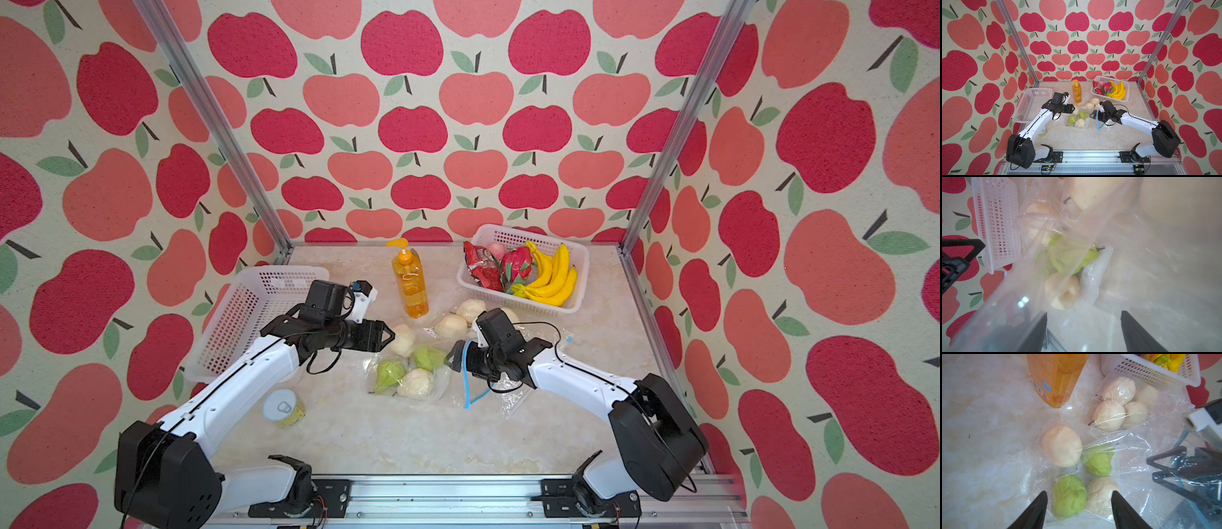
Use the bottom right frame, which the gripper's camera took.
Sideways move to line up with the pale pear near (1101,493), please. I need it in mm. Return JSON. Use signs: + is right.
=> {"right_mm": 40}
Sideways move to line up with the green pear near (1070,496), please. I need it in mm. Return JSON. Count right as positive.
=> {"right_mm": -17}
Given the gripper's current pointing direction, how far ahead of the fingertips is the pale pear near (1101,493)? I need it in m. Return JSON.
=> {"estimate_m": 0.064}
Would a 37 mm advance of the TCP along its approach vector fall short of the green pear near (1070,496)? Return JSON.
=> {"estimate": true}
